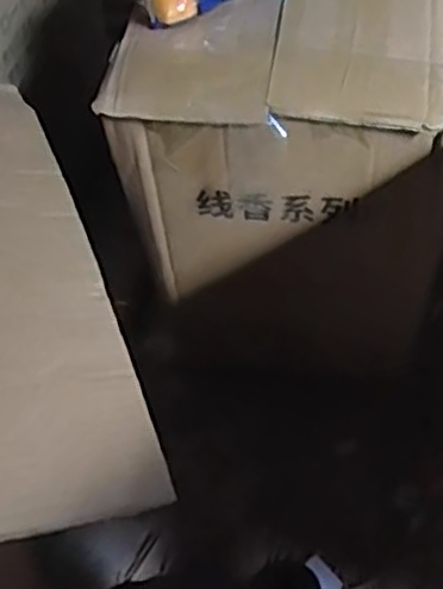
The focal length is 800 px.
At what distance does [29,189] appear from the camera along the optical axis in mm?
575

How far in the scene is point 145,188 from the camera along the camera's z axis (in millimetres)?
668

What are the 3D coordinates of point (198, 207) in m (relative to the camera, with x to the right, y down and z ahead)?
(-0.020, -0.074, 0.680)

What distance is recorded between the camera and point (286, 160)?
0.618m

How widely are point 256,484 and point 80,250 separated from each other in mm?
389

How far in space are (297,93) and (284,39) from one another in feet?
0.165

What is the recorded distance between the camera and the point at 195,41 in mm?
640

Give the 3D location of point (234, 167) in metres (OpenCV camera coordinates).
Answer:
(0.010, -0.101, 0.632)

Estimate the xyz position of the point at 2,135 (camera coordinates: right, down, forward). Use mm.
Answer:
(-166, -121, 610)

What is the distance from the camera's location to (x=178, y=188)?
0.667m

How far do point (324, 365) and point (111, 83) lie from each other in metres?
0.394

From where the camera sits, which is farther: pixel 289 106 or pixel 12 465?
pixel 289 106

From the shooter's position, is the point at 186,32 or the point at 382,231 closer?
the point at 186,32

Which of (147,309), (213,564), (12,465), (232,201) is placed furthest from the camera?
(147,309)

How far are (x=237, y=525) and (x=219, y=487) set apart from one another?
4.3 cm

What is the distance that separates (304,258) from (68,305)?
15.25 inches

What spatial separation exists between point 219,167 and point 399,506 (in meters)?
0.408

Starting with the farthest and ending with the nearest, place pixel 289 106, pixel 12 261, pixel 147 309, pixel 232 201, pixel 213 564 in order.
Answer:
pixel 147 309 → pixel 213 564 → pixel 232 201 → pixel 289 106 → pixel 12 261

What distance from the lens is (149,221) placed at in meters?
0.704

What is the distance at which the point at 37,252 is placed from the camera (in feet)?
1.764

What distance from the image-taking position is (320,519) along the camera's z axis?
0.813 m

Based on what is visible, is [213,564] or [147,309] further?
[147,309]

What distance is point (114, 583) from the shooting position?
2.590ft
